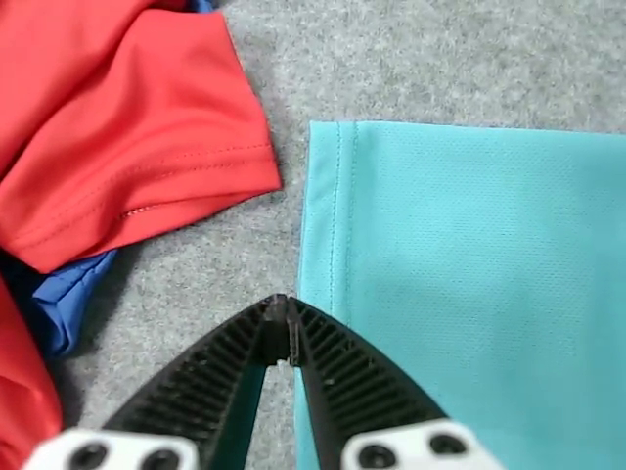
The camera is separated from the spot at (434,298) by 17 centimeters.
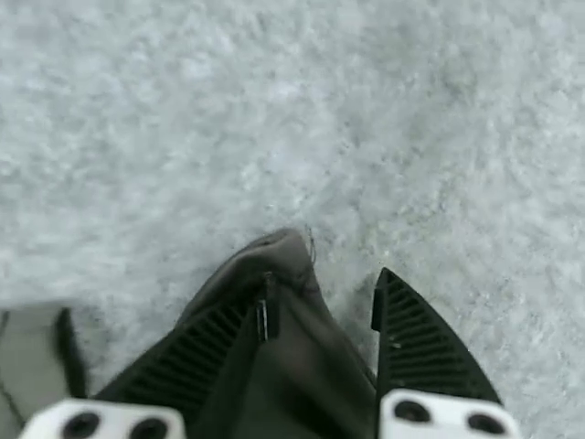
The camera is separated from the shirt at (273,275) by 12 centimeters.
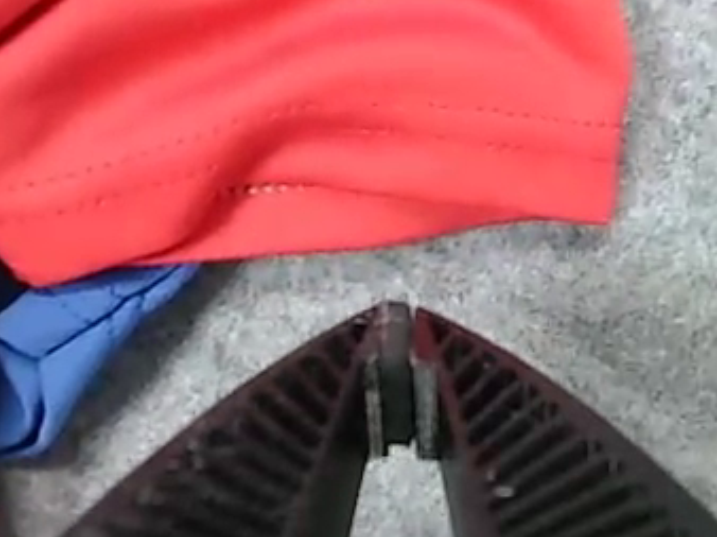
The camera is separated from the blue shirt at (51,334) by 16 centimeters.
